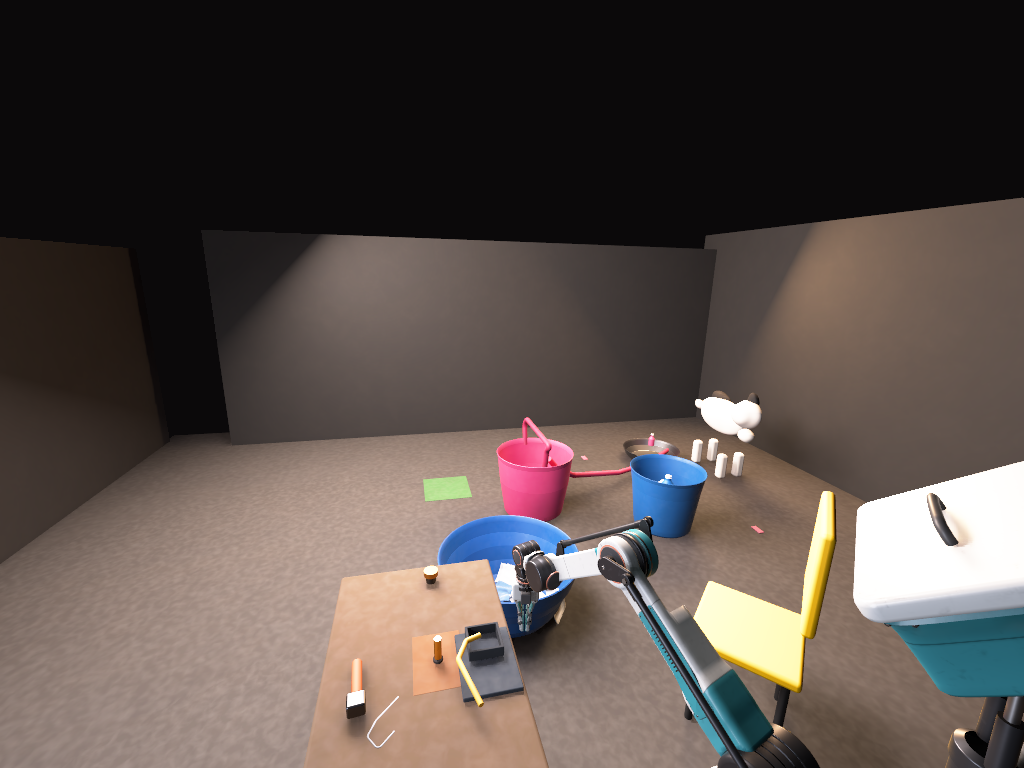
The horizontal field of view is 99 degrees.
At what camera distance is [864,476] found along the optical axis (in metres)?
4.169

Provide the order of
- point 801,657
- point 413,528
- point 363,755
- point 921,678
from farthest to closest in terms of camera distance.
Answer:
1. point 413,528
2. point 921,678
3. point 801,657
4. point 363,755

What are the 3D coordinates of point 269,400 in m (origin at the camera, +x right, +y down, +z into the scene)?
(-2.830, 0.193, 5.151)

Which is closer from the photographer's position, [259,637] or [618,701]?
[618,701]

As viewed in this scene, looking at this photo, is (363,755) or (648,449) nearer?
(363,755)

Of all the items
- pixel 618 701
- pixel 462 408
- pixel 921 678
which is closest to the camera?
pixel 618 701

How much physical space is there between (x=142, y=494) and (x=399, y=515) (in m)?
2.424

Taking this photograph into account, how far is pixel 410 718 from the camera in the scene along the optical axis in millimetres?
1216

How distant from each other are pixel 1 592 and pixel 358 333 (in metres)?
3.389

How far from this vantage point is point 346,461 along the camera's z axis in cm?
480.9

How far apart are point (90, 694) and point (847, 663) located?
3.877m

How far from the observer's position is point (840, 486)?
4406 millimetres

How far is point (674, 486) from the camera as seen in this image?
3330 mm

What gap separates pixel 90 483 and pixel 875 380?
281.34 inches

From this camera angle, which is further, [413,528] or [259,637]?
[413,528]

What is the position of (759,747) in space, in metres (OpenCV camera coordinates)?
(0.421, 0.618, 0.750)

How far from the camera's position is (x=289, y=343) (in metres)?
5.054

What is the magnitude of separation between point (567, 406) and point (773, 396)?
8.114 ft

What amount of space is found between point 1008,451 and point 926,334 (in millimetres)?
1017

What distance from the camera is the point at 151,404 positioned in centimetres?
491.5

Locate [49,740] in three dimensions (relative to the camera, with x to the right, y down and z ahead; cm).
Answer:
(-202.1, 155.8, 192.9)

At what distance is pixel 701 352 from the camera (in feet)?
20.819

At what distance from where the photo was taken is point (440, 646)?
138.0cm
